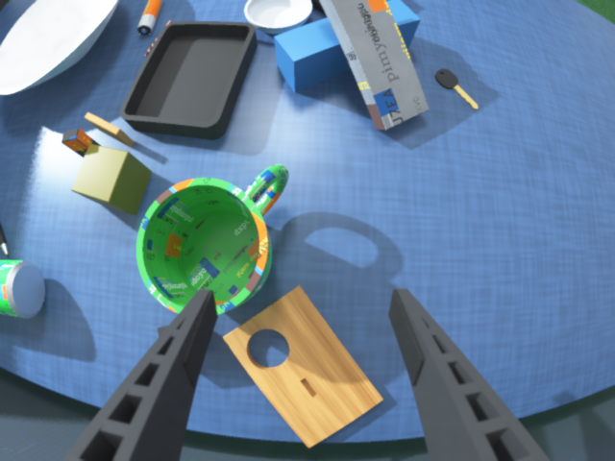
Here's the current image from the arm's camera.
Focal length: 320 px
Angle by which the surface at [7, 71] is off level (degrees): 43
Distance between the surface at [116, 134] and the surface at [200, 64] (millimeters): 107
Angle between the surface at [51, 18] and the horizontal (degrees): 39
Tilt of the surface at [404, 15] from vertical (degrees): 90
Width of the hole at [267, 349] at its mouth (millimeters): 32
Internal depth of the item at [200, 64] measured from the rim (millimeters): 19
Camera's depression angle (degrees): 79
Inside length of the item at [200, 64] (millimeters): 115
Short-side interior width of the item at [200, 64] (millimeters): 93
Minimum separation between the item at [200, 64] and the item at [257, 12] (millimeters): 4
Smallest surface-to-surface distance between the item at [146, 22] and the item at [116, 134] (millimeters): 121
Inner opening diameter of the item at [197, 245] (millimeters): 73
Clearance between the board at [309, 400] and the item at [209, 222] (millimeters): 13
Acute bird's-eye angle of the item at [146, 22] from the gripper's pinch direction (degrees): 89
